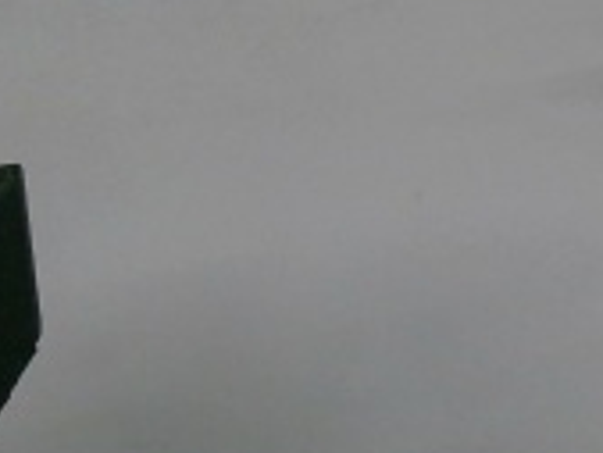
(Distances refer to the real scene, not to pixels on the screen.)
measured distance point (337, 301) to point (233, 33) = 3.8 inches
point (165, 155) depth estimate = 8.2 inches
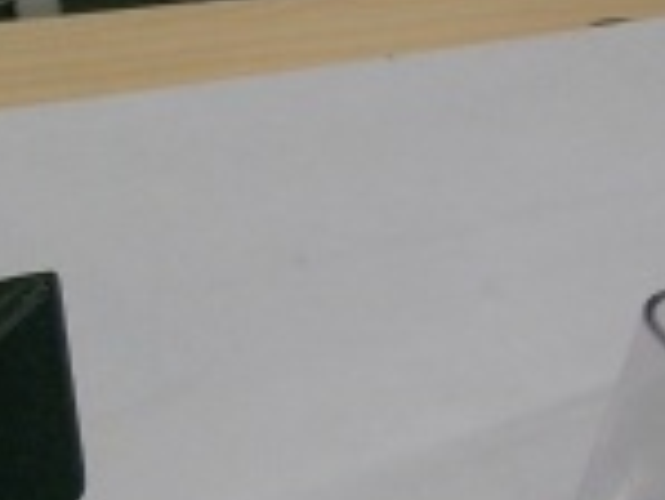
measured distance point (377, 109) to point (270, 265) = 4.0 inches
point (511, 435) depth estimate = 11.0 inches
